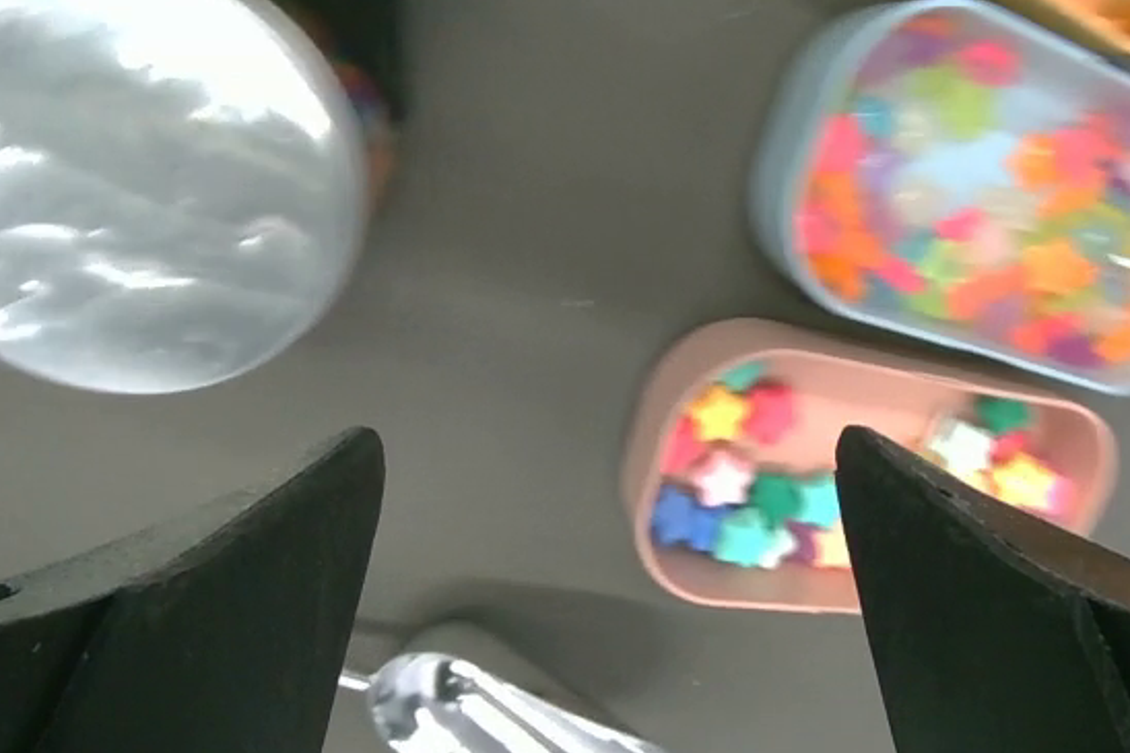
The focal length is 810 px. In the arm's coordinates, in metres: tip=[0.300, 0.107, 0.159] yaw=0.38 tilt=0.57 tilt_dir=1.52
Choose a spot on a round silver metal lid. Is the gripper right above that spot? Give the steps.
Round silver metal lid: pixel (165, 155)
Where the gripper would land: (504, 261)
Gap right in the picture ≈ -0.074 m
Gap up in the picture ≈ 0.051 m
Picture right, in the arm's axes = (cos(yaw), sin(yaw)) = (cos(0.38), sin(0.38)) = (0.929, 0.371)
Picture up, in the arm's axes = (-sin(yaw), cos(yaw)) = (-0.371, 0.929)
Move = gap right × picture right + gap up × picture up = -0.074 × (0.929, 0.371) + 0.051 × (-0.371, 0.929) = (-0.088, 0.020) m
Target = tip + move = (0.300, 0.107) + (-0.088, 0.020) = (0.212, 0.127) m
Distance to move = √((-0.088)² + 0.020²) = 0.090 m
Lined up (within 0.02 m)? 0.090 ≥ 0.02, so no
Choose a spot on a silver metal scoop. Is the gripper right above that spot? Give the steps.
Silver metal scoop: pixel (528, 749)
Where the gripper would land: (504, 261)
Gap right in the picture ≈ -0.005 m, ignoring height (the point only appears right of the landing spot because of the viewpoint)
Gap up in the picture ≈ -0.174 m
Picture right, in the arm's axes = (cos(yaw), sin(yaw)) = (cos(0.38), sin(0.38)) = (0.929, 0.371)
Picture up, in the arm's axes = (-sin(yaw), cos(yaw)) = (-0.371, 0.929)
Move = gap right × picture right + gap up × picture up = -0.005 × (0.929, 0.371) + (-0.174) × (-0.371, 0.929) = (0.060, -0.164) m
Target = tip + move = (0.300, 0.107) + (0.060, -0.164) = (0.360, -0.057) m
Distance to move = √(0.060² + (-0.164)²) = 0.175 m
Lined up (within 0.02 m)? 0.175 ≥ 0.02, so no
